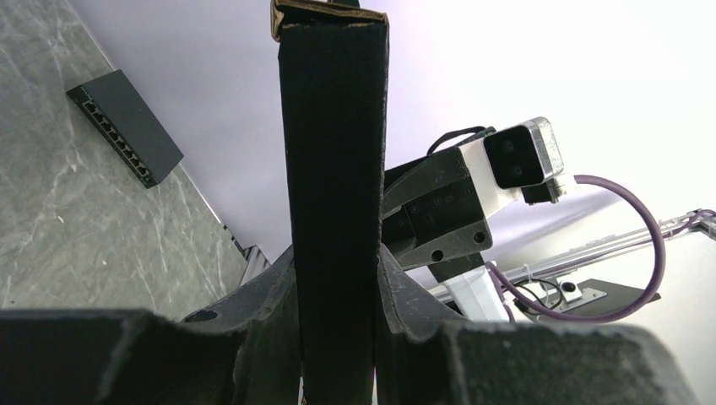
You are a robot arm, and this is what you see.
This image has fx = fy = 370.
- the spot at pixel (399, 184) distance from viewpoint: 23.8 cm.
- the spot at pixel (62, 35) camera range: 50.1 cm.
- camera range to the spot at pixel (548, 126): 24.0 cm.
- deeper object, the spot at pixel (338, 322) vs the spot at pixel (29, 273): The spot at pixel (29, 273).
- the spot at pixel (128, 207)-the spot at pixel (216, 163) closer to camera: The spot at pixel (128, 207).
- estimated 3D distance, the spot at pixel (548, 126) to the spot at pixel (216, 163): 61.7 cm.
- measured distance the spot at pixel (338, 322) to the spot at pixel (29, 273): 39.4 cm.
- true distance the spot at pixel (128, 207) to the spot at pixel (399, 184): 43.5 cm.
